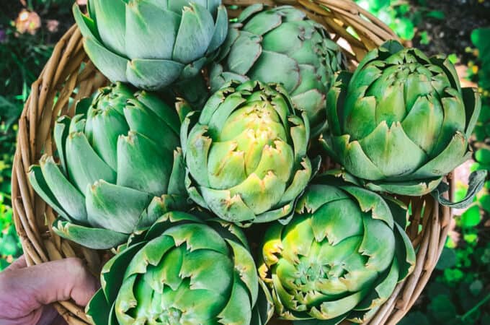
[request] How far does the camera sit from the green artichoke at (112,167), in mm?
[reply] 515 mm.
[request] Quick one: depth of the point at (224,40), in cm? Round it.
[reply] 56 cm.
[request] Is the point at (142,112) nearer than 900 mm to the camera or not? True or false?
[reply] True.
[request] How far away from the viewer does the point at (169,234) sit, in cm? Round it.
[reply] 49 cm.
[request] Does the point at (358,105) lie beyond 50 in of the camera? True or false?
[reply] False.
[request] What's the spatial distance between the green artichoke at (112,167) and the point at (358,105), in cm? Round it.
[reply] 17 cm.
